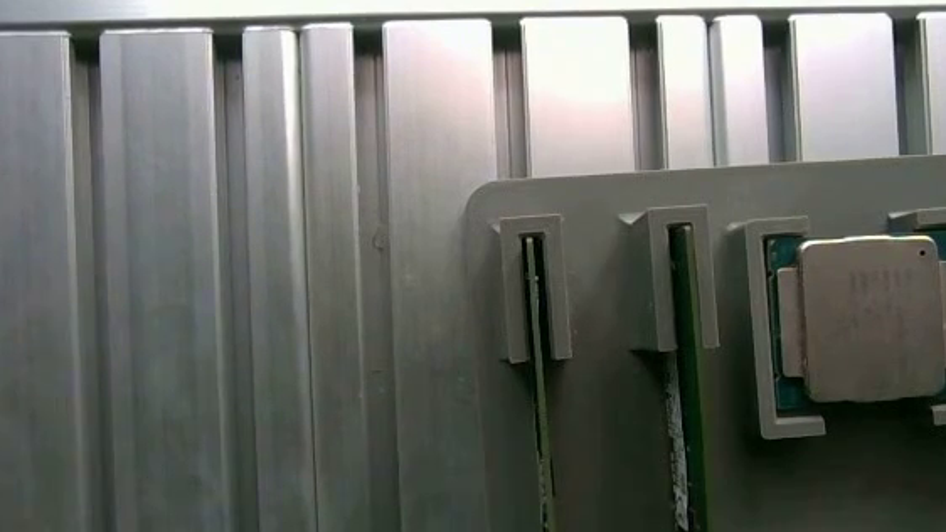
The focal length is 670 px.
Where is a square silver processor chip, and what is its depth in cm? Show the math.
Pixel: (871, 290)
Opposite edges: (868, 236), (876, 399)
Size in the image = √((876 - 868)² + (399 - 236)²) = 163 px
True size ≈ 4.3 cm
Distance = focal length × true size / size in the image = 670 × 4.3 / 163 = 17.7 cm
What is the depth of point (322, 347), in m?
0.187
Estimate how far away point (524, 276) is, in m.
0.162
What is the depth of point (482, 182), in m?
0.189
